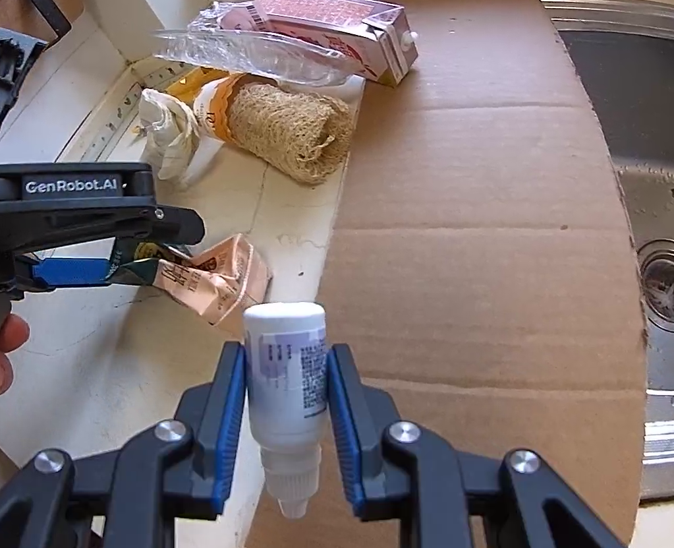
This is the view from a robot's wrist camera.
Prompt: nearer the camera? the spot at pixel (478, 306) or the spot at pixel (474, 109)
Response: spot at pixel (478, 306)

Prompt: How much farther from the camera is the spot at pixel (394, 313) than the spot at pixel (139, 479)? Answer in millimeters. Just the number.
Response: 125

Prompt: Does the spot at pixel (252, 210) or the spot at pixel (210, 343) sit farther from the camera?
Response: spot at pixel (252, 210)

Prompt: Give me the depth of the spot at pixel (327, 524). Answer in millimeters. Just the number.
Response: 147

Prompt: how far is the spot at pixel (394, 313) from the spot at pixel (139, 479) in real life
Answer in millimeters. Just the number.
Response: 142

